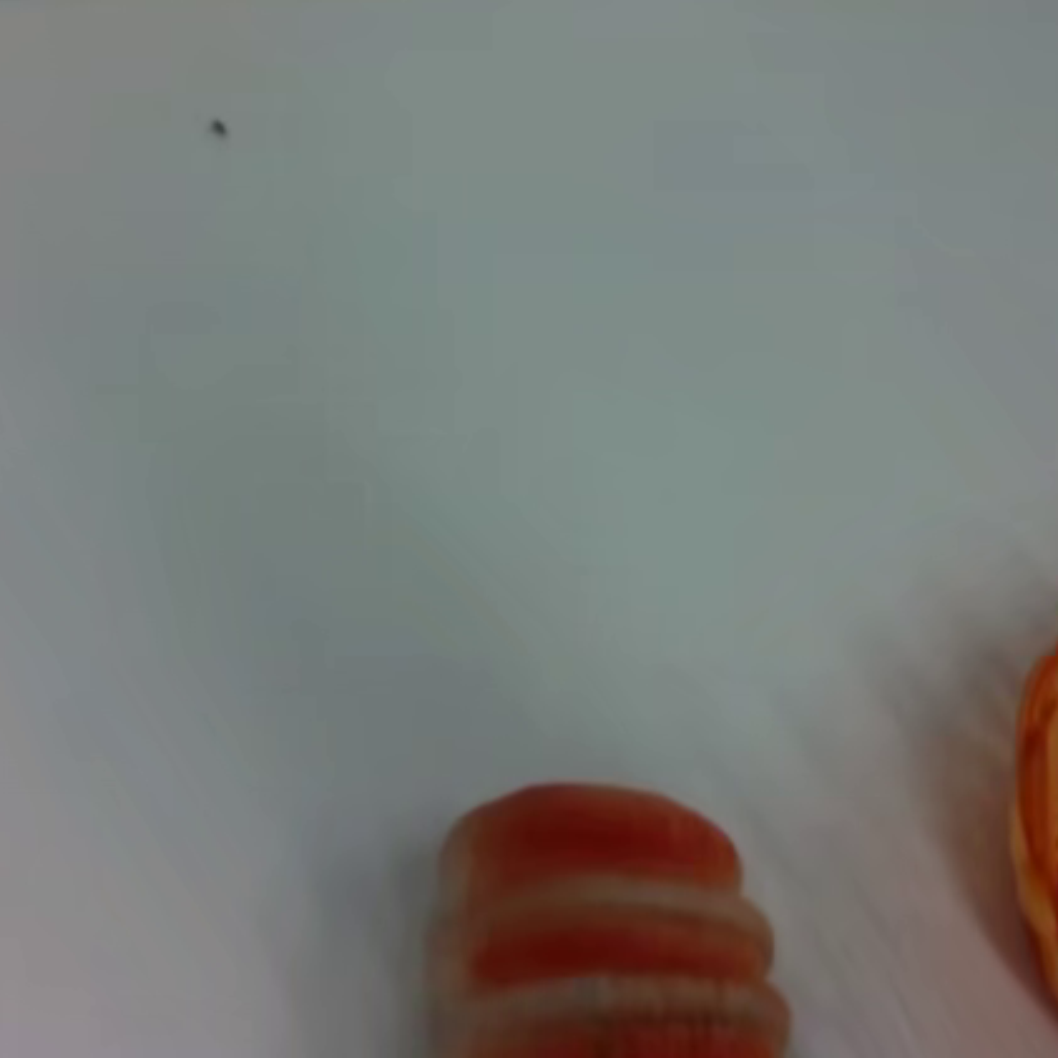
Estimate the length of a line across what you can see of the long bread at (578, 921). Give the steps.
True span ≈ 5.7 cm
Edge pixels: (436, 921), (767, 921)
Span in pixels = 767 - 436 = 331 px
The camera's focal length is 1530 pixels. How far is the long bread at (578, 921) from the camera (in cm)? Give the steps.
Depth = focal length × true span / span in pixels = 1530 × 5.7 / 331 = 26.3 cm
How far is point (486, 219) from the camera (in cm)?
40.7
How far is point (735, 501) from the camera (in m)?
0.373
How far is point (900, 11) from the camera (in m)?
0.554
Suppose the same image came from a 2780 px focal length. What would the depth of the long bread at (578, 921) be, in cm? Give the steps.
Depth = focal length × true span / span in pixels = 2780 × 5.7 / 331 = 47.9 cm
